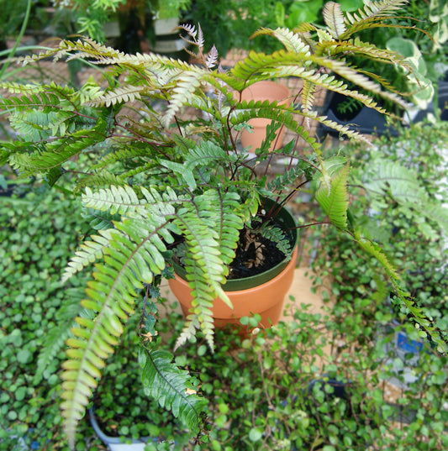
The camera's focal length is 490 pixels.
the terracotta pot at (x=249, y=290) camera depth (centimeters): 60.4
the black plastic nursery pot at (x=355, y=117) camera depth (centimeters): 102.3
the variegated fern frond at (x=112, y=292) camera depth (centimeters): 44.1
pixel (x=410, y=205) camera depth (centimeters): 81.2
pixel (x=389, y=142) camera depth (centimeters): 100.7
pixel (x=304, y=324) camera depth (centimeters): 71.3
